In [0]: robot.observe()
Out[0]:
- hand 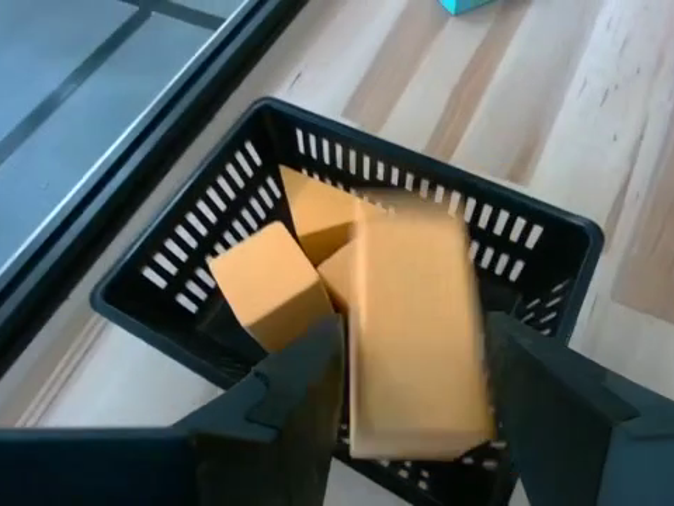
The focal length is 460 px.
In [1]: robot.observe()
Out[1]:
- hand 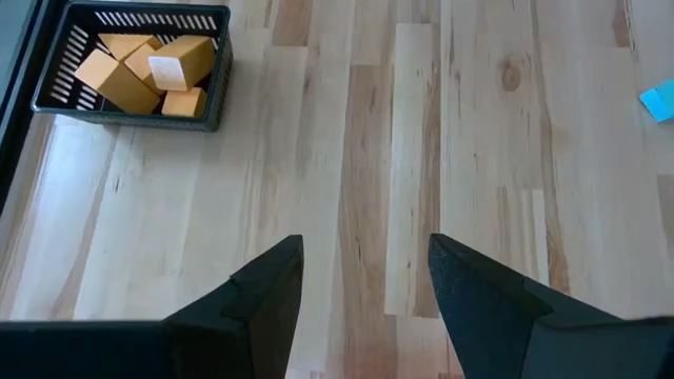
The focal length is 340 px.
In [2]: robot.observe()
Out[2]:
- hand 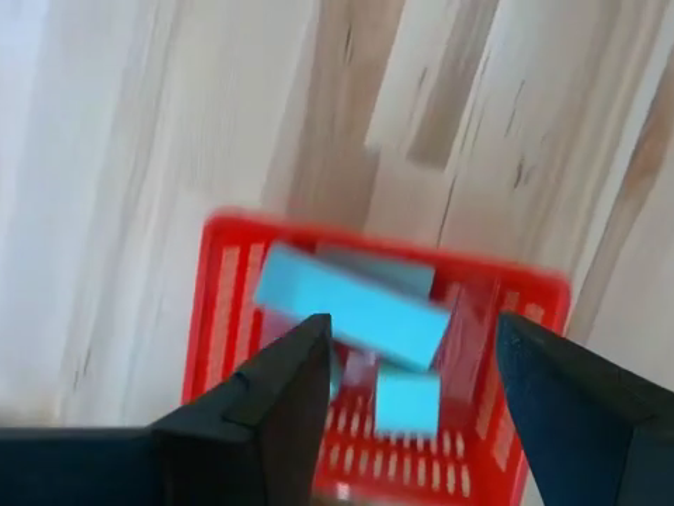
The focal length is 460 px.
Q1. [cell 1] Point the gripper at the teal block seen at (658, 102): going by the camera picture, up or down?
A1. As shown by the wrist cam, the gripper reaches the teal block seen at (658, 102) in aim by moving up.

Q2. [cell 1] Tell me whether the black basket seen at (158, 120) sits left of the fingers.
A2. Yes.

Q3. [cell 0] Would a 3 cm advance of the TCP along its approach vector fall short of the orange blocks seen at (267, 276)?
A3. Yes.

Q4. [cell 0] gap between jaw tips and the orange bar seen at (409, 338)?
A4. The distance separating the orange bar seen at (409, 338) from the fingertips is 0.3 cm.

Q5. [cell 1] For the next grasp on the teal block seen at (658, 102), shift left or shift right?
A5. With the gripper as reference, the teal block seen at (658, 102) sits to the right.

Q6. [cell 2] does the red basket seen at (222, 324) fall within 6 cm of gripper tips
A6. No.

